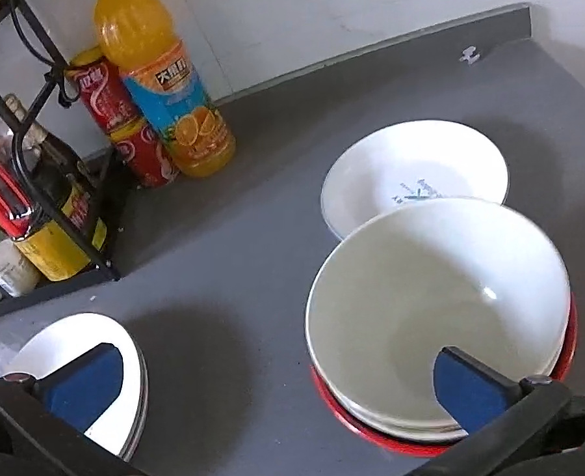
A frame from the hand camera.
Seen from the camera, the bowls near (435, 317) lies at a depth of 32.7 cm.
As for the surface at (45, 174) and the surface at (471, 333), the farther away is the surface at (45, 174).
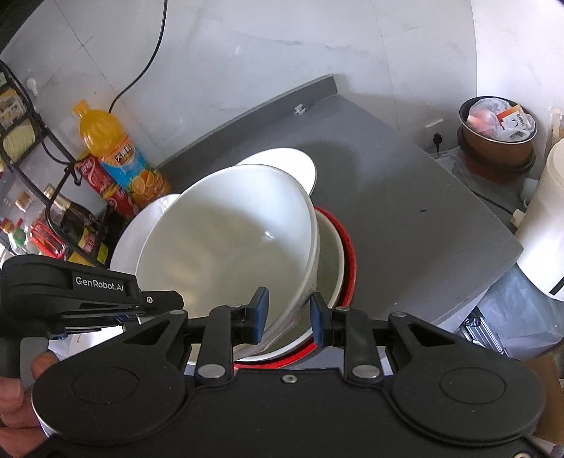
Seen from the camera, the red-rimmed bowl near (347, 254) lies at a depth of 20.2 cm.
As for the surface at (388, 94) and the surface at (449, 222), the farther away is the surface at (388, 94).
